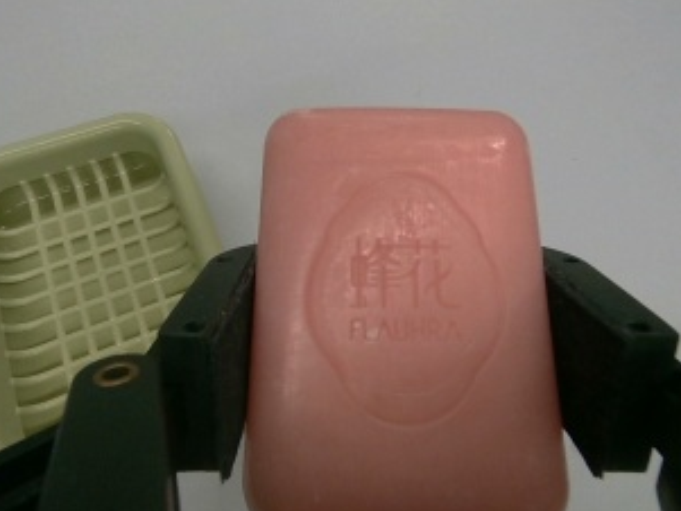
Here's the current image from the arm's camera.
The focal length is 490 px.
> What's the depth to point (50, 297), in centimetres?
17.2 centimetres
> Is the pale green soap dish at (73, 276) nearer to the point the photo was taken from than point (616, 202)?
Yes
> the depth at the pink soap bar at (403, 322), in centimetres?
7.5 centimetres
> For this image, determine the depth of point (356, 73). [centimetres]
24.7 centimetres
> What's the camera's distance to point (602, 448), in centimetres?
7.2 centimetres
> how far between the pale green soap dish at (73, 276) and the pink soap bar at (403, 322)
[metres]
0.146 metres
